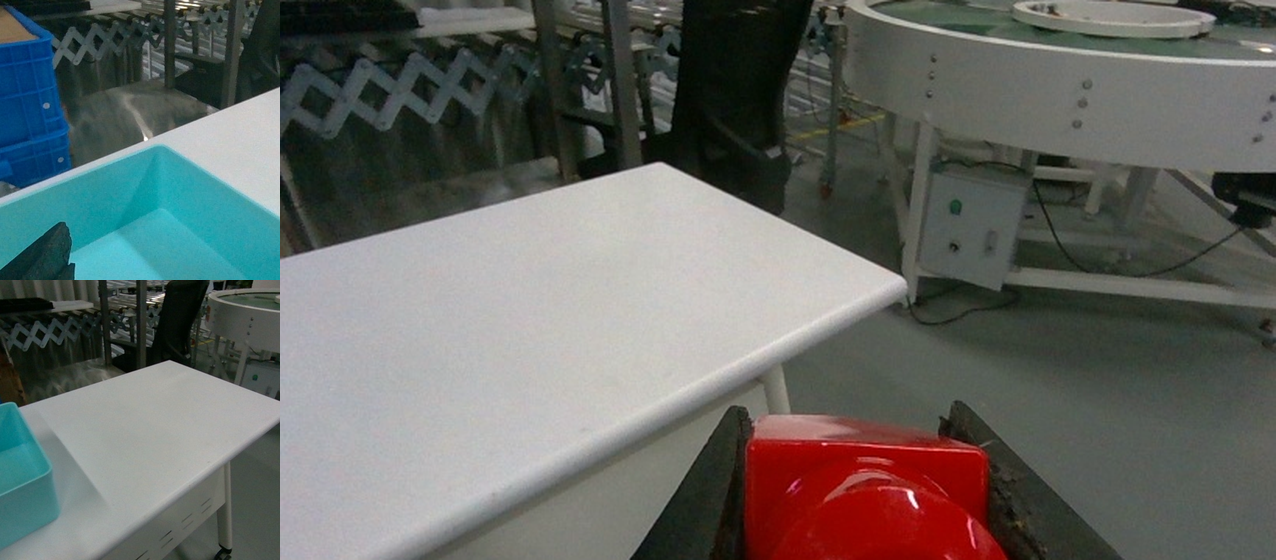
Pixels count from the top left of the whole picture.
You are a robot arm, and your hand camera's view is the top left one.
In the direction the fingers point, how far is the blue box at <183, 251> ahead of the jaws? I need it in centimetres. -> 21.8 cm.
